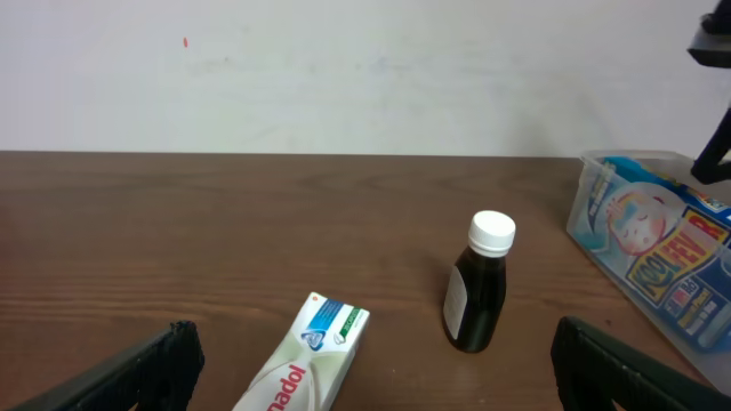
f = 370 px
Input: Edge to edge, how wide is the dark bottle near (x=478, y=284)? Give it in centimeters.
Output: Roughly 4.1 centimeters.
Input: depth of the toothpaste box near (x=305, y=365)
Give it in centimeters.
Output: Roughly 24.4 centimeters.
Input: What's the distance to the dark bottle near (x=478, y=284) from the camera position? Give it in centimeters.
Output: Roughly 26.5 centimeters.
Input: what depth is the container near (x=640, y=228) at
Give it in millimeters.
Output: Roughly 333 millimeters.
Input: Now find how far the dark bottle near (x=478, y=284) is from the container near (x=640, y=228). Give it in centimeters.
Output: Roughly 18.5 centimeters.
